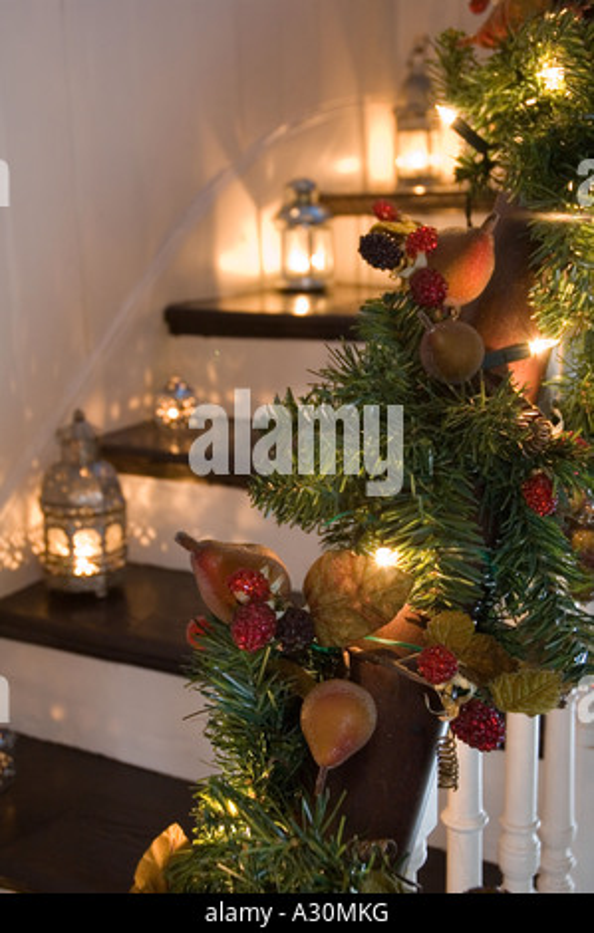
the lantern with candle inside seen at [82, 517] overall length (centimeters): 23
the lantern with candle inside seen at [82, 517] z-depth (centimeters): 222
true width of the white banister spindle seen at [559, 802] (centimeters): 3
true width of the lantern with candle inside seen at [82, 517] (centimeters): 10
the decorative pear ornament seen at [336, 723] end-to-end length (centimeters): 9
the yellow leaf seen at [352, 596] physical width (centimeters): 7
object width the decorative pear ornament seen at [336, 723] (centimeters): 5
the red berry cluster seen at [251, 610] major axis length (centimeters): 6
